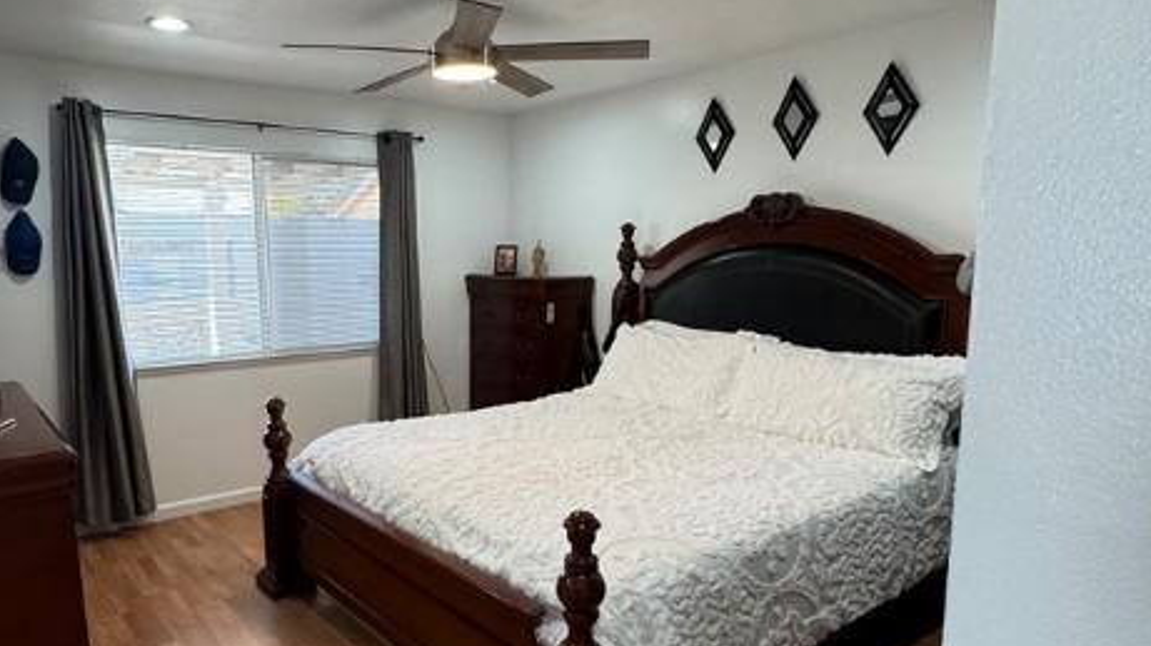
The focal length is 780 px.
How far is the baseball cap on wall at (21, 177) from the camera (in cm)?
362.1
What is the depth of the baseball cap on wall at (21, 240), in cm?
368.2
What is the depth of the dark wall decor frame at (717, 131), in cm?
410.2
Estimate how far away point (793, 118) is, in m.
3.73
